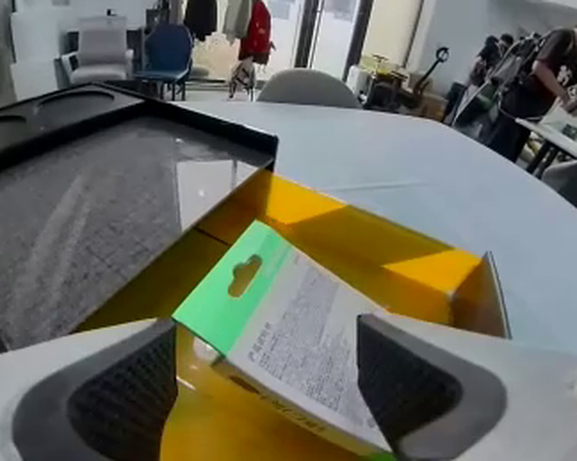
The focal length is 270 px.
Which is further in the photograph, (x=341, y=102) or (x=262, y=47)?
(x=262, y=47)

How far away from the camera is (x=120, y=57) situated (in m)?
1.792

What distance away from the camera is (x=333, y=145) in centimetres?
44.7

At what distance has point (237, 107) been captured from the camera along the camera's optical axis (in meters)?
0.511

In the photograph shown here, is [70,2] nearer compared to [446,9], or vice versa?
[70,2]

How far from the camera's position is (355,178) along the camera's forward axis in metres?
0.374

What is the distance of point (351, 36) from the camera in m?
3.131

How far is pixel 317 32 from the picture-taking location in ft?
9.772

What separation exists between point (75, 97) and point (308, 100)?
54.6 cm

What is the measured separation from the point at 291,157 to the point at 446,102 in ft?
12.531

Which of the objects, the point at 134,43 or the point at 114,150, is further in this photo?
the point at 134,43

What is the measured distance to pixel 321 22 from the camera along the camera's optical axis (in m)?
2.891

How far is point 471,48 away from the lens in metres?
3.347

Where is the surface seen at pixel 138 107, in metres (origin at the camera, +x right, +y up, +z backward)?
(-0.149, 0.118, -0.224)

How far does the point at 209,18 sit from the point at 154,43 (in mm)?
777

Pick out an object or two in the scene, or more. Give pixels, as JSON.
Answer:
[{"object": "bandage box", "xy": [296, 335]}, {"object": "lid", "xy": [75, 209]}]

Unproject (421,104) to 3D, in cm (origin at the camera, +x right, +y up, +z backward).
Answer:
(178.2, 161.4, -312.6)

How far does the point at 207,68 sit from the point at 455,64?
3836 millimetres
